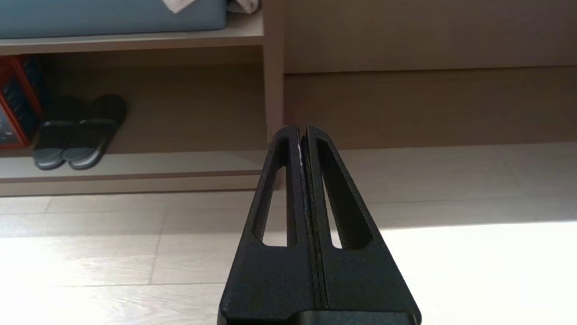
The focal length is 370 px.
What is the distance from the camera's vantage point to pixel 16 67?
90.9 centimetres

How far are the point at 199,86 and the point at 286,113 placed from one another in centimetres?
28.7

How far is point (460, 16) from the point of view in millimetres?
1202

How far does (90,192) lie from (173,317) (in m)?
0.416

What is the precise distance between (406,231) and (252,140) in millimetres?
442

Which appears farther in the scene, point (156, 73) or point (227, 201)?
point (156, 73)

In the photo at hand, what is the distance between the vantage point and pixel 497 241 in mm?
866

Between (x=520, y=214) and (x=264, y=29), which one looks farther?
(x=520, y=214)

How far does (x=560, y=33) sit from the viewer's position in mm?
1266

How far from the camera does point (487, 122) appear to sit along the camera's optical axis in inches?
45.10

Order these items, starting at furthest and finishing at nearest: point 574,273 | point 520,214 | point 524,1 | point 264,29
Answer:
point 524,1 > point 520,214 > point 574,273 > point 264,29

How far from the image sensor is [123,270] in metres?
0.798

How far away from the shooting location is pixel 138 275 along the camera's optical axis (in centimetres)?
79.1

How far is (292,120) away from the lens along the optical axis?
1.095 metres

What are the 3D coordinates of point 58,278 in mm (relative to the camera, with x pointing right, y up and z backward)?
(-500, -253, -780)

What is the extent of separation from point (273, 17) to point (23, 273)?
2.501 feet

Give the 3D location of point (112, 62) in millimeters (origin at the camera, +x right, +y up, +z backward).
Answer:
(-594, 336, -1201)

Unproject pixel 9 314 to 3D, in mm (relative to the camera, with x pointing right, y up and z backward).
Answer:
(-568, -310, -724)

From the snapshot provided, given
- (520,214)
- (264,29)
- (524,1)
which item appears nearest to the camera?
(264,29)

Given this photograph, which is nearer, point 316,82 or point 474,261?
point 474,261

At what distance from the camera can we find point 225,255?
2.721ft

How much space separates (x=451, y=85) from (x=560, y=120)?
326mm

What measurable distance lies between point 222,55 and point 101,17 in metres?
0.591
